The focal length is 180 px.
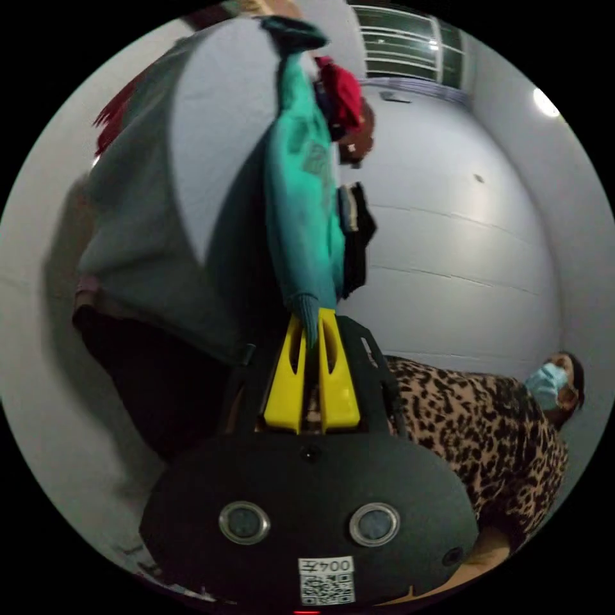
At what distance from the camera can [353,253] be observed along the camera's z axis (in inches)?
35.89

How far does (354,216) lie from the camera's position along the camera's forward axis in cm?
91.6
